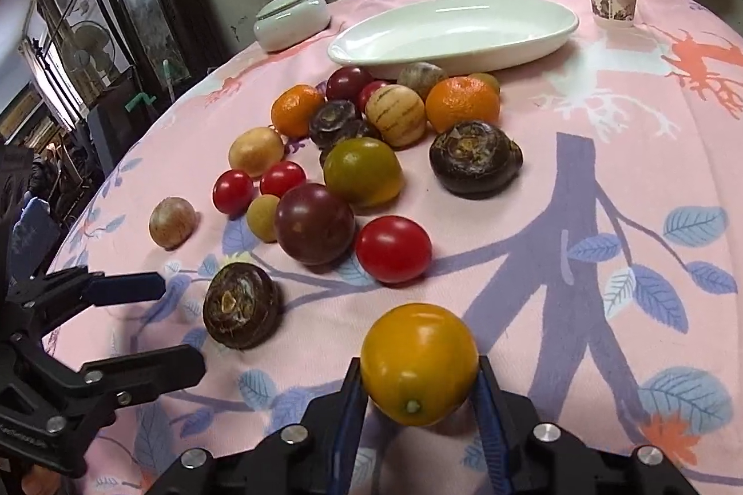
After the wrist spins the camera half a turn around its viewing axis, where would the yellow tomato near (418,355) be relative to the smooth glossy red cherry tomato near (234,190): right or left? Left.
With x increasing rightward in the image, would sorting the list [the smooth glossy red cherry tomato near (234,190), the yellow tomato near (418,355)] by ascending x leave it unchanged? Yes.
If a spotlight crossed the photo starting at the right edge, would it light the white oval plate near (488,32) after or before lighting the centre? Before.
